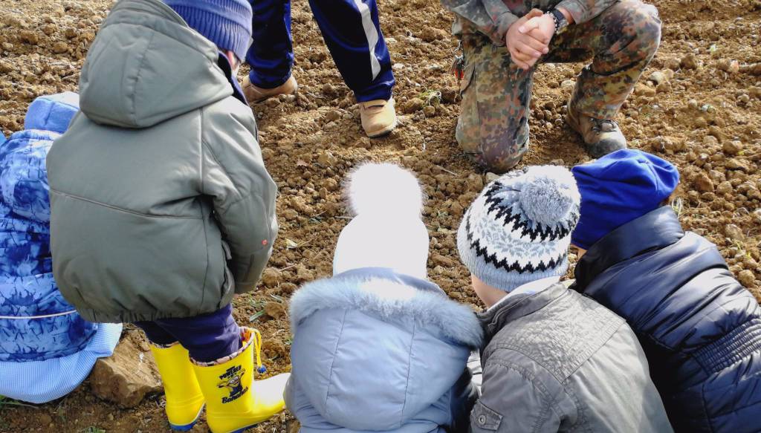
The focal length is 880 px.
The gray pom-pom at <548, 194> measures 0.1 meters across.
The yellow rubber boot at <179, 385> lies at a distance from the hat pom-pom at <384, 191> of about 0.6 meters.
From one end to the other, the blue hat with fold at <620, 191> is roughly 0.2 meters.
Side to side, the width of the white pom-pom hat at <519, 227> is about 0.2 meters.
